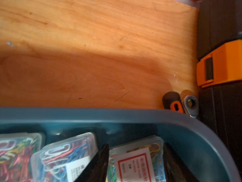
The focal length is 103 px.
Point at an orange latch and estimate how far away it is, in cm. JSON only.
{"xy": [222, 64], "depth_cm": 10.5}
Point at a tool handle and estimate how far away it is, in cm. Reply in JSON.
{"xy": [172, 101], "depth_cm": 12.6}
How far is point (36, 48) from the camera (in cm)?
13.2
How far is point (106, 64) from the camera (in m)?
0.139
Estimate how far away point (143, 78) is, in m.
0.142
